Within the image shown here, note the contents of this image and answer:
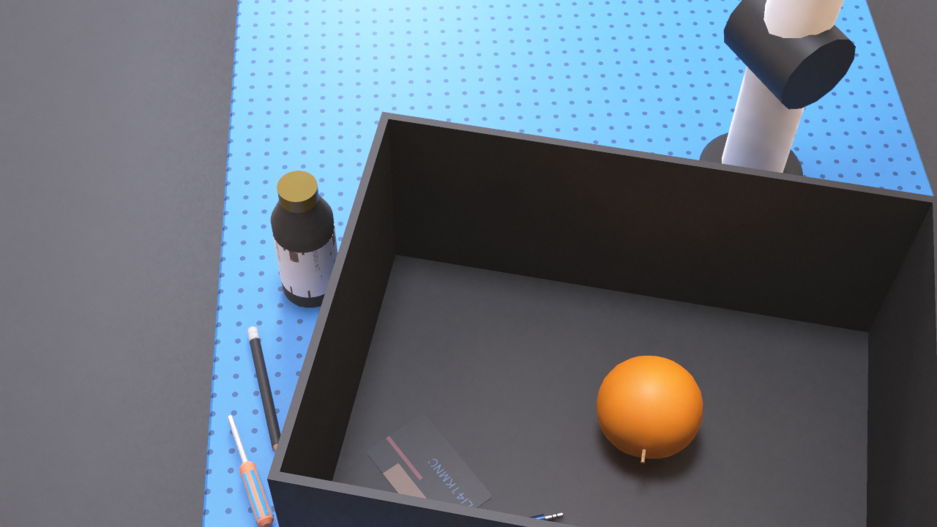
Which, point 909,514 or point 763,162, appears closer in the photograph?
point 909,514

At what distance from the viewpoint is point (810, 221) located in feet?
3.050

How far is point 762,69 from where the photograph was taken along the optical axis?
0.951 metres

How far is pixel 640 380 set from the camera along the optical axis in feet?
2.979

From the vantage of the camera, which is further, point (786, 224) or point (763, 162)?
point (763, 162)

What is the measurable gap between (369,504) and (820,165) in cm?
57.2

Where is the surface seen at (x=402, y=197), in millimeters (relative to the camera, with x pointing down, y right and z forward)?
(-51, -52, 1000)

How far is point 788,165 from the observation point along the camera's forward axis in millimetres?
1084

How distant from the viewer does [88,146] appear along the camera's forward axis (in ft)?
6.543

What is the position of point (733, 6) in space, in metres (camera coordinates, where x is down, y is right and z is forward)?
(-0.250, 0.258, 1.248)

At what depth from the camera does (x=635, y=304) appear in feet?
3.402

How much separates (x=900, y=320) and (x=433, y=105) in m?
0.459

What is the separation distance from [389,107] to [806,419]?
1.510ft

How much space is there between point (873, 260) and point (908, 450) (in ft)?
0.538

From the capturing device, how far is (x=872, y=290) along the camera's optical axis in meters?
0.981

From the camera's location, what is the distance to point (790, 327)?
102.6 centimetres

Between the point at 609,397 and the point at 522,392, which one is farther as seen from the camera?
the point at 522,392
